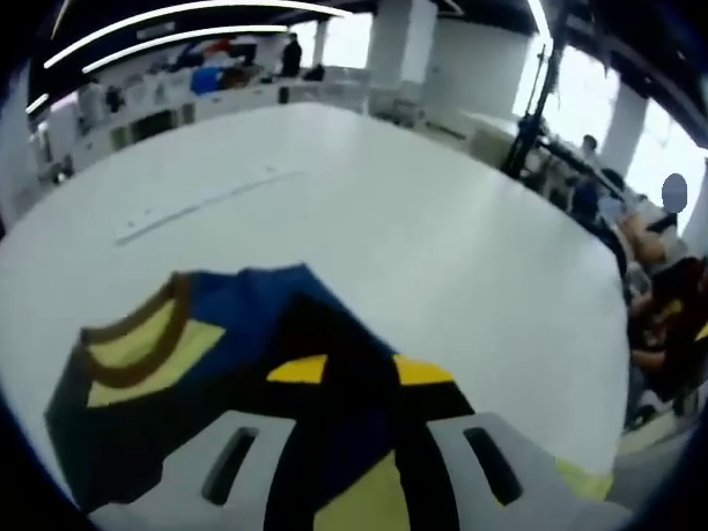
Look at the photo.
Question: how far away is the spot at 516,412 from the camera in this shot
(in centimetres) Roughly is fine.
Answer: 13 centimetres

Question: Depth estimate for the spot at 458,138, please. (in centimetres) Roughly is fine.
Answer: 389 centimetres

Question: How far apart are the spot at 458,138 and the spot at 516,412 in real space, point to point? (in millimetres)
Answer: 4872 millimetres

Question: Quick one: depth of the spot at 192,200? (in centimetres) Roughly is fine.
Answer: 28 centimetres

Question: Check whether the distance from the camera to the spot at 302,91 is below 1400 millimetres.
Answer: Nope

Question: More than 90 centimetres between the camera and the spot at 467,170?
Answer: Nope

